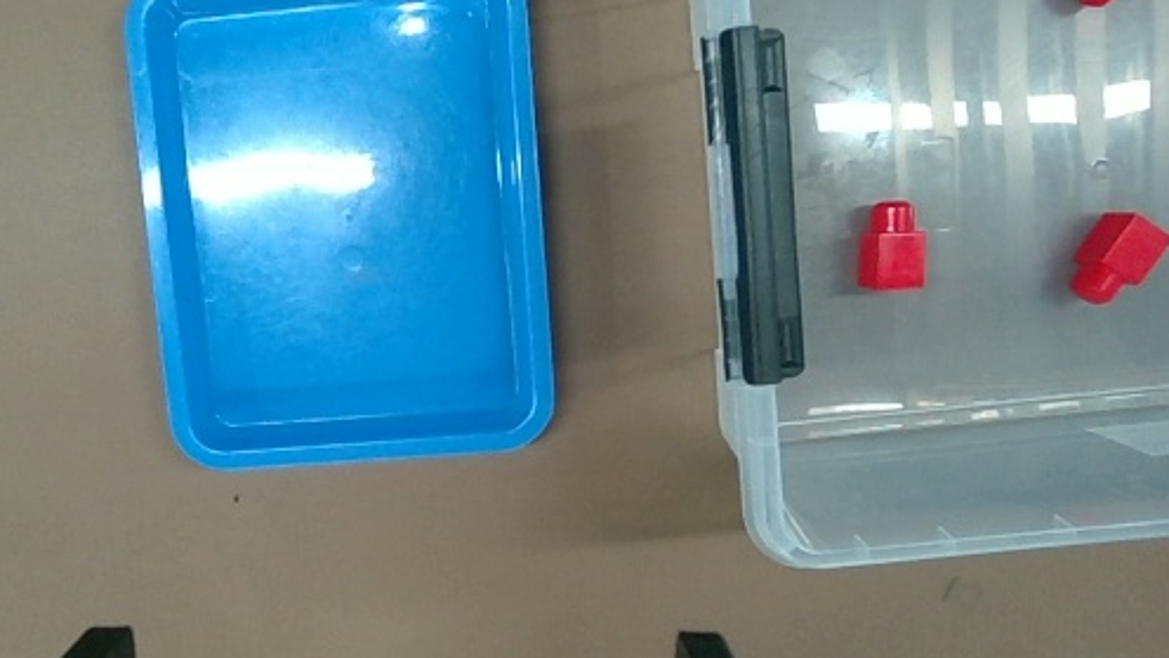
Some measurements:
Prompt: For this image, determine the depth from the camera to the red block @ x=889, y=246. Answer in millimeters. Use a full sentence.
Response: The red block @ x=889, y=246 lies at roughly 591 mm from the camera.

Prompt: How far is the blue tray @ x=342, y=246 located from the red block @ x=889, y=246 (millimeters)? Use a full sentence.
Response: The vector from the blue tray @ x=342, y=246 to the red block @ x=889, y=246 has a length of 364 mm.

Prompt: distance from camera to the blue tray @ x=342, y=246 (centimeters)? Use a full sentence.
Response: The distance between the lens and the blue tray @ x=342, y=246 is 63.7 cm.

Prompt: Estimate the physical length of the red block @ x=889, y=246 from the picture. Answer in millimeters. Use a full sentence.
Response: Along its longest axis, the red block @ x=889, y=246 measures 58 mm.

